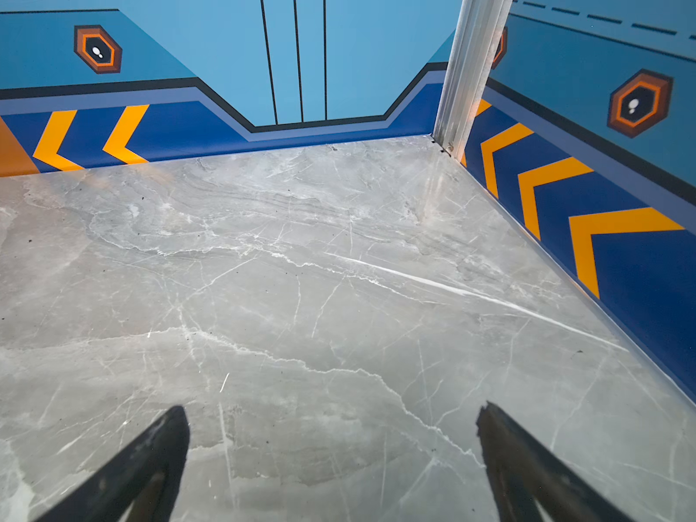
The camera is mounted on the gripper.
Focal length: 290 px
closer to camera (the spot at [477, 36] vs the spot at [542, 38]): spot at [542, 38]
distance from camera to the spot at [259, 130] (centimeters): 41.4
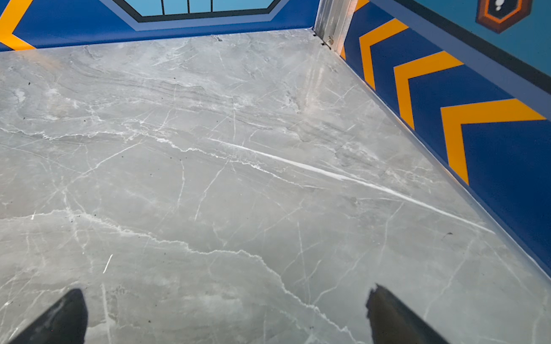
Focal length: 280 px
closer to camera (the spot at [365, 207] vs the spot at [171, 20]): spot at [365, 207]
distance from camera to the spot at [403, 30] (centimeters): 37.0
